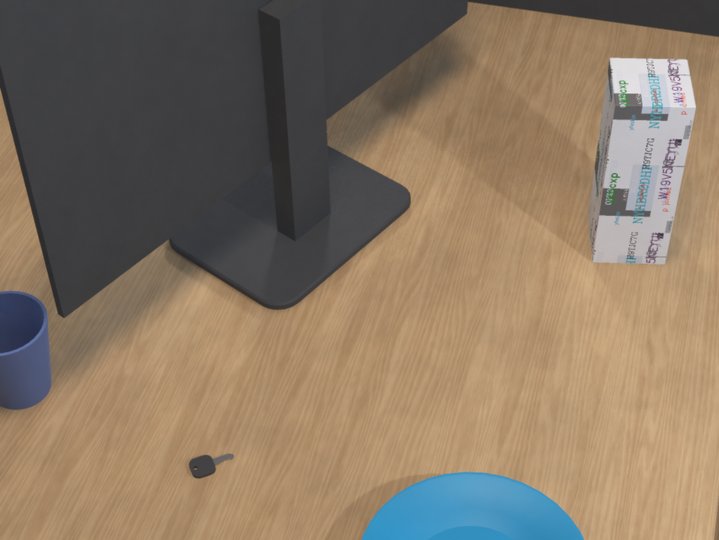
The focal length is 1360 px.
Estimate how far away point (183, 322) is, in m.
1.322
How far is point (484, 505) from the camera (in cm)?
115.1
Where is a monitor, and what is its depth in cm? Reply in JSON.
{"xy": [199, 126], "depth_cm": 121.7}
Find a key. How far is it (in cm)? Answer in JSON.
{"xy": [206, 465], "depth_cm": 119.7}
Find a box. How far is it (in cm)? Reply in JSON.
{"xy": [640, 159], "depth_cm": 127.1}
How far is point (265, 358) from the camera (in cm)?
128.7
